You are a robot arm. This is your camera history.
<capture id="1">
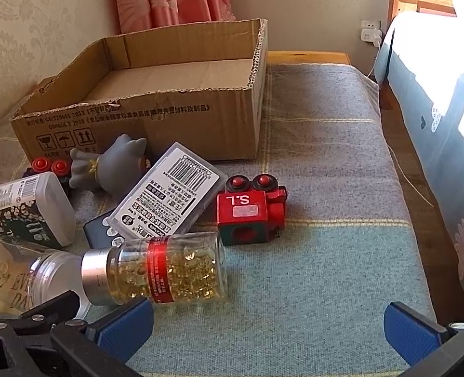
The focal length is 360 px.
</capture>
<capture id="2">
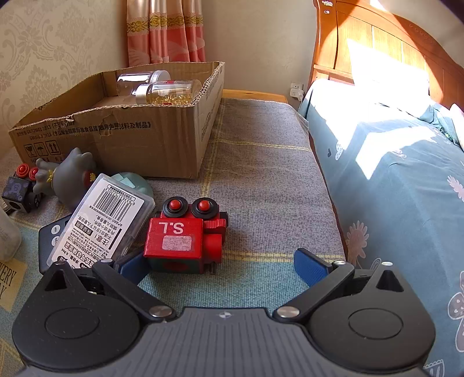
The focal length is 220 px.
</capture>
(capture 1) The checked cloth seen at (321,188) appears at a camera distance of 0.301 metres.
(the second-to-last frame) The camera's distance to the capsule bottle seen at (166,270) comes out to 0.206 metres.
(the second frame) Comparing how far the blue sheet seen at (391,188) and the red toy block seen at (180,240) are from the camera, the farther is the blue sheet.
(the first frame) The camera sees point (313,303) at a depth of 0.222 metres.
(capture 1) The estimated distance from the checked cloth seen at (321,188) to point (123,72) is 0.370 metres.
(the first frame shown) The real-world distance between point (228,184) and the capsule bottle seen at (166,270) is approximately 0.095 metres.
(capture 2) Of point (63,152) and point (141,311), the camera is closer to point (141,311).
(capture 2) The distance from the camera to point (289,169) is 0.225 metres.
